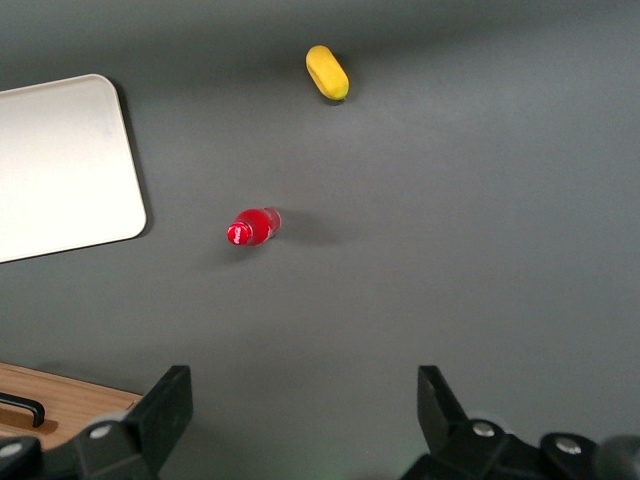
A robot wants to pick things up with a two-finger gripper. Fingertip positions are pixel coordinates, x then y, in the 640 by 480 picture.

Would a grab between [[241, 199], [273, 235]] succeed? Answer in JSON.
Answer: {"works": false, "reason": "misses"}

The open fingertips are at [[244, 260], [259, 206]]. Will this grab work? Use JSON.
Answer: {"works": true}

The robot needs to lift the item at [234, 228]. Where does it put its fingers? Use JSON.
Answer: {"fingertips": [[242, 258], [251, 205]]}

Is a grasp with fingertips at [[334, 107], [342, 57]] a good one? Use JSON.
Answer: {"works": true}

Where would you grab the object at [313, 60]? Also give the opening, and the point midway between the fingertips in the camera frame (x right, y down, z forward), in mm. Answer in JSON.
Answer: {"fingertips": [[310, 86], [342, 64]], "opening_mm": 62, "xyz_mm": [3, -262, 609]}

